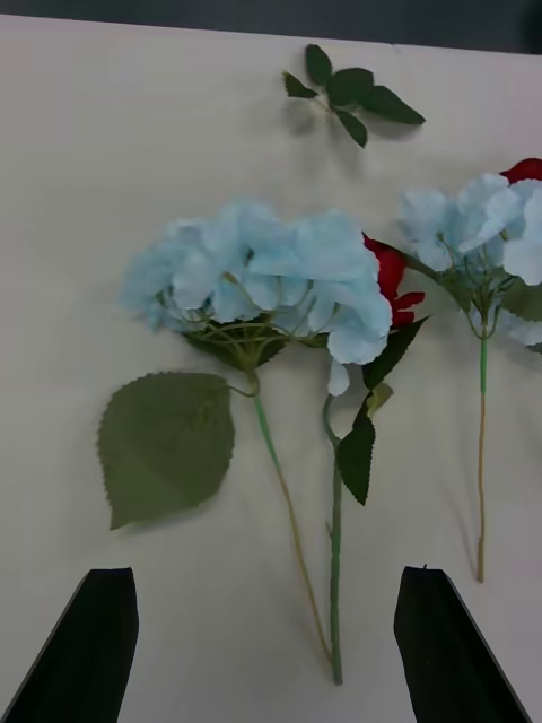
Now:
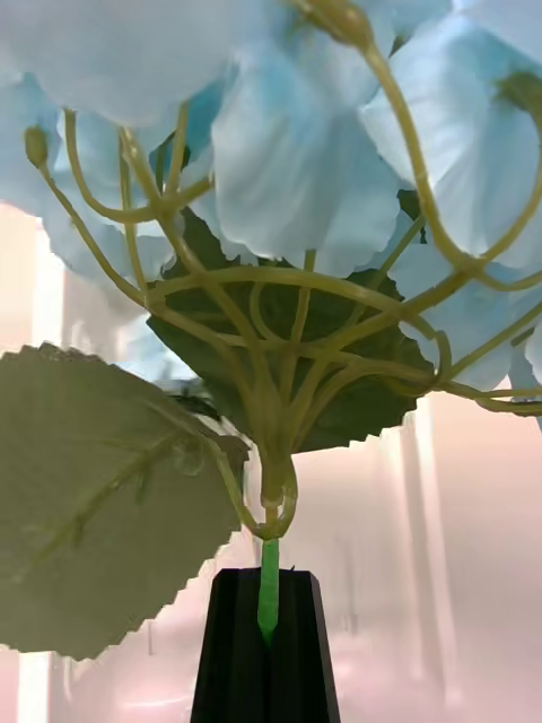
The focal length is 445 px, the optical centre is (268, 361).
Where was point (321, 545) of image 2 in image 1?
out of view
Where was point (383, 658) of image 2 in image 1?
out of view
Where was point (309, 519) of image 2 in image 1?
out of view
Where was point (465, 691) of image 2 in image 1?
out of view
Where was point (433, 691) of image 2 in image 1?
out of view
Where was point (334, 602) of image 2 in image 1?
out of view
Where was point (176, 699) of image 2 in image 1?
out of view
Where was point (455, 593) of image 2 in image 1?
out of view
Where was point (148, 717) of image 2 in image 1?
out of view
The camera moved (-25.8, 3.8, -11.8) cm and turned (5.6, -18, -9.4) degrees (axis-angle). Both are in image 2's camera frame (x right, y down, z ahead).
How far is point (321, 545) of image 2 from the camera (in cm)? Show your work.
Match in image 1: out of view, so can't triangulate
Estimated depth ≈ 35.7 cm
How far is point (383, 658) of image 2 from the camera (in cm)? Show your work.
Match in image 1: out of view, so can't triangulate
Estimated depth ≈ 34.3 cm
